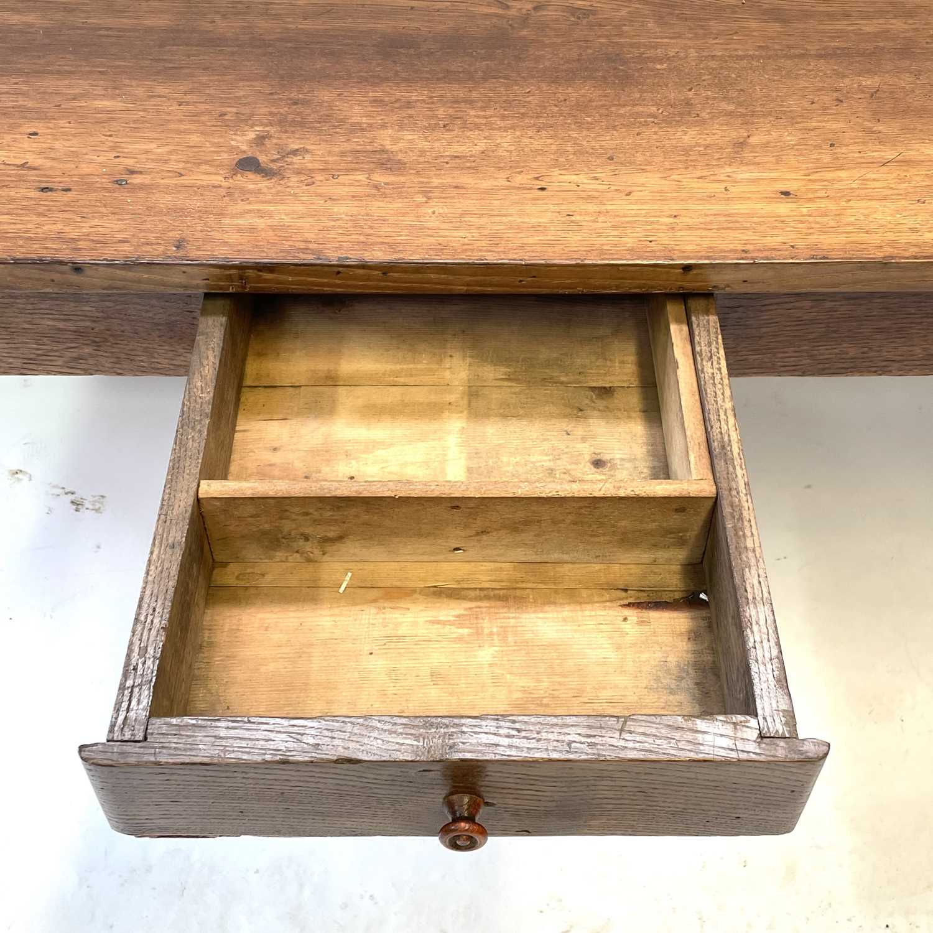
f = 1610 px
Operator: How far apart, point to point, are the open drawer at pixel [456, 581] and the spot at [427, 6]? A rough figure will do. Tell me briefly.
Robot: roughly 487 millimetres
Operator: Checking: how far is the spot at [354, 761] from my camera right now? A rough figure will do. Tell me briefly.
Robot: 885 millimetres or so.
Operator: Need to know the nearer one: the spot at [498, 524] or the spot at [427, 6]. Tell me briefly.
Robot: The spot at [498, 524].
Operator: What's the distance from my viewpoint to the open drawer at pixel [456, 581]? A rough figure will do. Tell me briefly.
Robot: 1071 millimetres, roughly.
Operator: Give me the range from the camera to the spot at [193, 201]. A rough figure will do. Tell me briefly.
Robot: I'd estimate 1096 millimetres.
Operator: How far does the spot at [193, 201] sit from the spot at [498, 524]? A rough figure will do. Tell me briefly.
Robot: They're about 306 millimetres apart.
